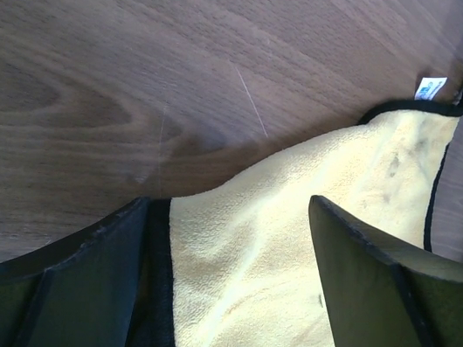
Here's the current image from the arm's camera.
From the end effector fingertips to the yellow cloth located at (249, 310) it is 8.8 cm.
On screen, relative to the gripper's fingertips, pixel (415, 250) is lower.
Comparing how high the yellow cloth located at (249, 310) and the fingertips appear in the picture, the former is lower.
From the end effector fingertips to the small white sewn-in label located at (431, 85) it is 20.8 cm.
